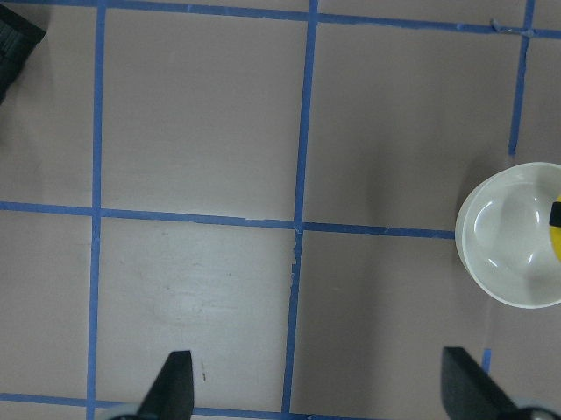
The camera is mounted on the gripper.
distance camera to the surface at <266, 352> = 0.496 m.
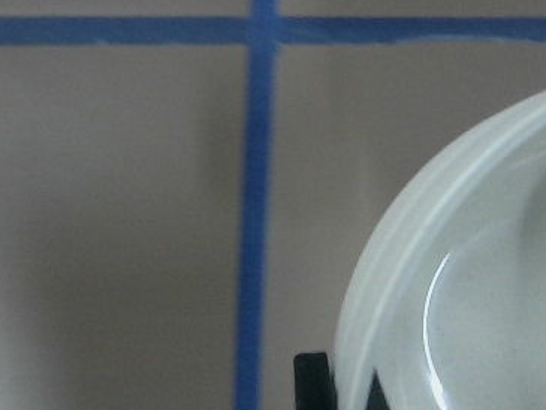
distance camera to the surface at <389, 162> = 0.261 m.
